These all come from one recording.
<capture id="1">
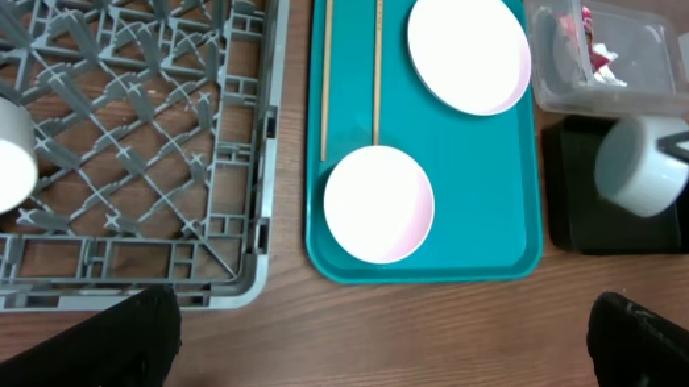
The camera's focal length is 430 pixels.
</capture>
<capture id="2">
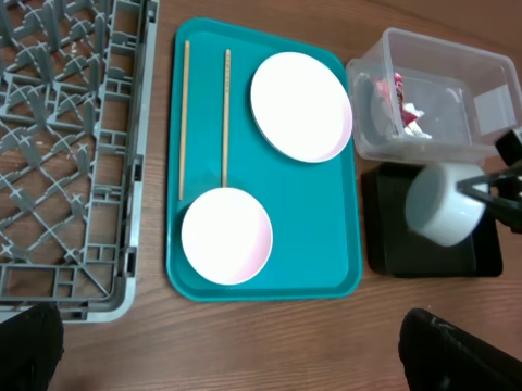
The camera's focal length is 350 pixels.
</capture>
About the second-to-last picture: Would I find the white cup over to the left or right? Right
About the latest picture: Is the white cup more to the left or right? Right
